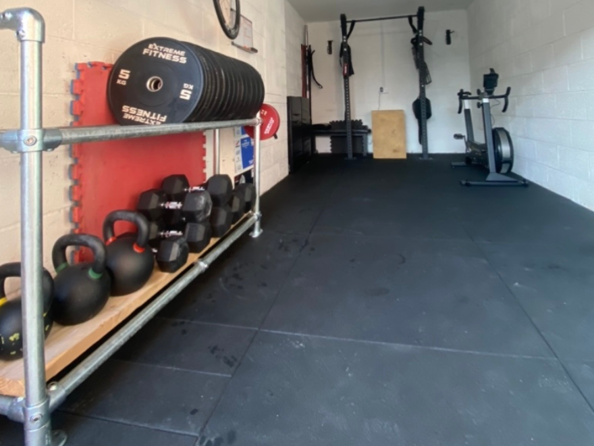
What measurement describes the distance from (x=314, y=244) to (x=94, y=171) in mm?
1339

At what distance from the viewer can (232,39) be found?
2.88 metres

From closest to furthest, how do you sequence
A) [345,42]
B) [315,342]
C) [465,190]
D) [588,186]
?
[315,342]
[588,186]
[465,190]
[345,42]

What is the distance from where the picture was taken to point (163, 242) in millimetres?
1613

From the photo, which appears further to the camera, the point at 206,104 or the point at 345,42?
the point at 345,42

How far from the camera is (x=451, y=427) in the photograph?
3.30 ft

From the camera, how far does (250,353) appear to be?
1.36 meters

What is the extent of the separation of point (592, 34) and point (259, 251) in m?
2.92

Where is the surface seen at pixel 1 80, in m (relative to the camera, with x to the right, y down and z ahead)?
(-0.95, -0.46, 1.24)

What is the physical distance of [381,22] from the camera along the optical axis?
677 cm

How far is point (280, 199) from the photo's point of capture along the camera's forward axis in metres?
3.74

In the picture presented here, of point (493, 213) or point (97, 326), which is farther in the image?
point (493, 213)

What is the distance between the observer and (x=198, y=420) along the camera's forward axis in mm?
1061

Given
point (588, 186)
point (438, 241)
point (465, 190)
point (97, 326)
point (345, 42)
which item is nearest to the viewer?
point (97, 326)

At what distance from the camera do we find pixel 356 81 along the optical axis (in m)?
7.03

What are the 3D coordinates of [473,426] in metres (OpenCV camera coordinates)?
(0.47, 0.54, 1.00)

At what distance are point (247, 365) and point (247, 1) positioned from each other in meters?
3.38

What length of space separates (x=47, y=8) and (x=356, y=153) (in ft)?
19.2

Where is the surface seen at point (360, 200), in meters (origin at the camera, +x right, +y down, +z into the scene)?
(0.61, -0.22, 3.63)

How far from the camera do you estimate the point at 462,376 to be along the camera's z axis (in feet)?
3.92

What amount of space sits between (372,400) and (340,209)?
2308 millimetres

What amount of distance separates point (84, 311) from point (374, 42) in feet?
23.0

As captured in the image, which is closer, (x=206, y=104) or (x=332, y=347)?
(x=332, y=347)
